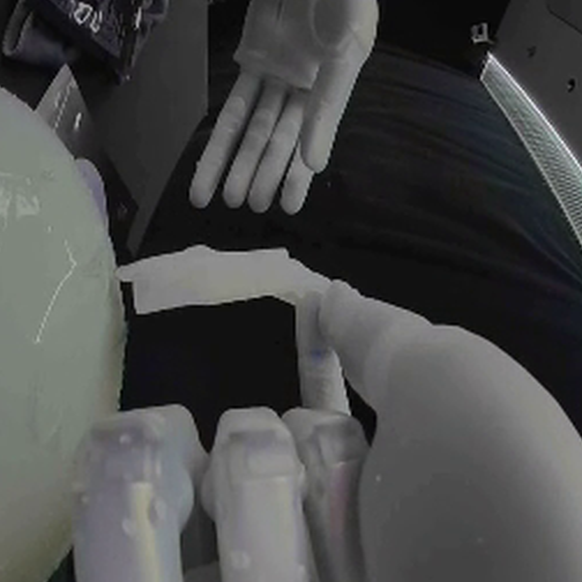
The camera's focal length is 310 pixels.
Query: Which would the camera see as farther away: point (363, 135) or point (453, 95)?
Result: Point (453, 95).
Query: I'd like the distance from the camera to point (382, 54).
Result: 2.0 m.
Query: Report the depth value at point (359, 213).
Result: 1.0 m.
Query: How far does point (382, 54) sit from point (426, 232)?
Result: 1.6 m.
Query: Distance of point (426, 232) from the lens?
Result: 1.0 m.
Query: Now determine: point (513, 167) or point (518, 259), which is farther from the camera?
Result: Point (513, 167).
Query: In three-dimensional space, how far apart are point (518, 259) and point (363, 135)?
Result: 0.8 m.
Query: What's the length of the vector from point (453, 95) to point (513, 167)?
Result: 0.7 m.
